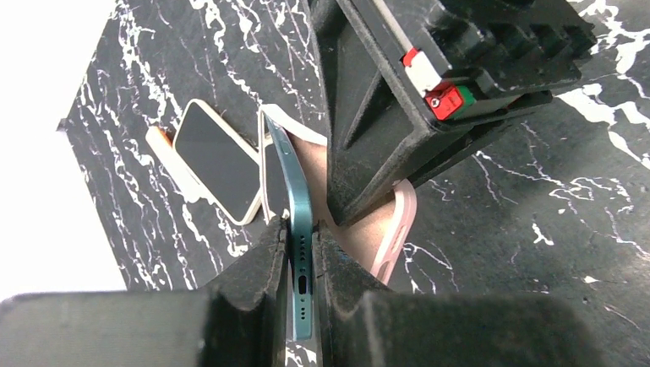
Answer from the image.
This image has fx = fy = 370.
(1) Report the depth value at the surface at (621,170).
Solution: 21.3cm
(2) Can you tell how far the surface at (165,65) is from the camera?
Solution: 45.6cm
(3) I'd like to know the distance between the surface at (557,108) and the surface at (623,72).
Solution: 3.5cm
(4) what depth is the surface at (606,187) at
Solution: 21.8cm
(5) How far is the surface at (172,278) beyond the surface at (634,108) as seen from the camera?
Solution: 26.3cm
(6) How far are the surface at (172,278) and the surface at (165,65) from each other?
Solution: 27.8cm
(7) How far does the camera sit from the surface at (623,72)?
Solution: 21.1cm
